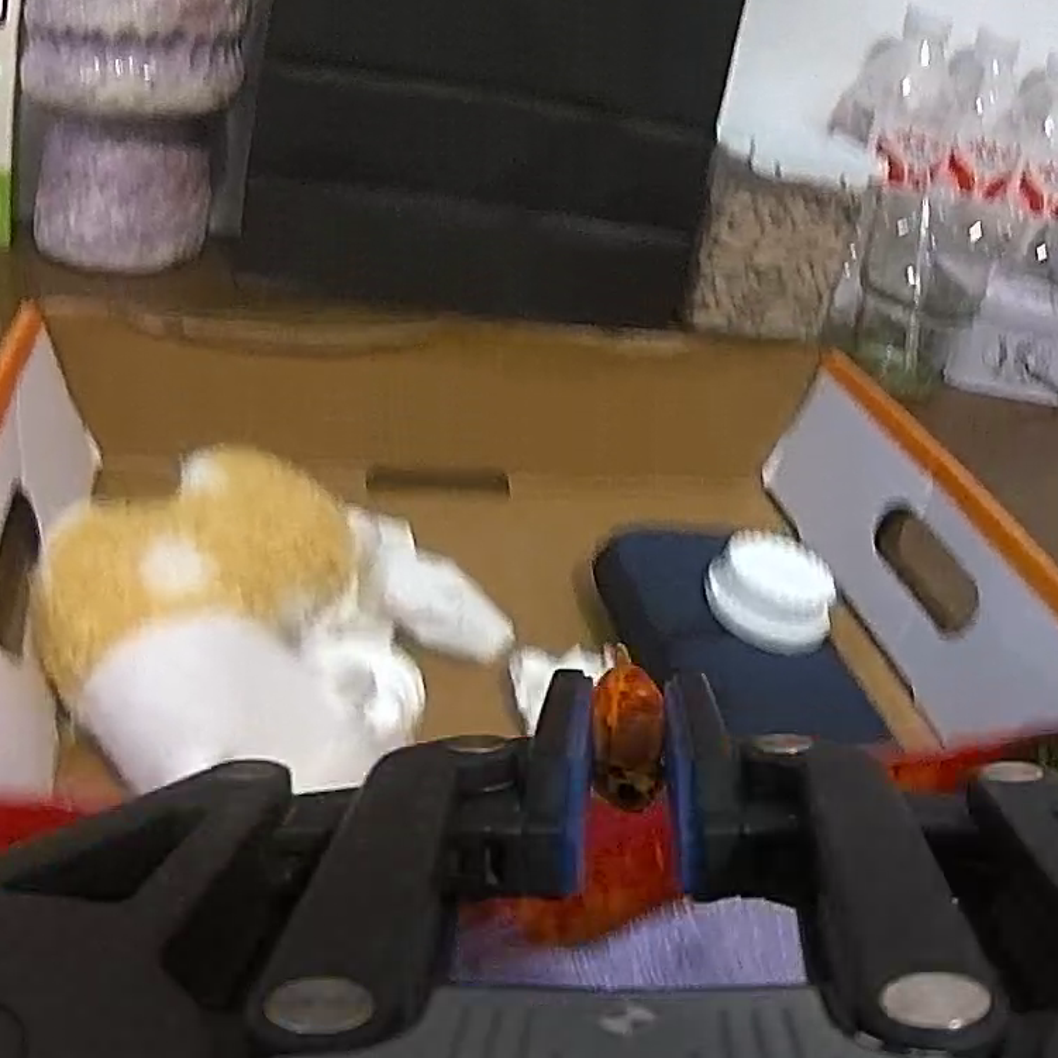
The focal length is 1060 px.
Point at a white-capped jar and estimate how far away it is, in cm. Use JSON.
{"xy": [772, 592], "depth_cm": 32.3}
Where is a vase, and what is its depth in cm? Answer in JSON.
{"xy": [131, 58], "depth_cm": 47.9}
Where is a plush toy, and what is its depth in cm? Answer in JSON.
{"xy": [204, 581], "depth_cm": 25.7}
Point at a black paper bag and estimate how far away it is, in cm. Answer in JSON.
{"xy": [498, 58], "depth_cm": 53.6}
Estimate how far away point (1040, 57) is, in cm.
70.2
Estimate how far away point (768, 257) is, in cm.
62.8
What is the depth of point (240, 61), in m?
0.535
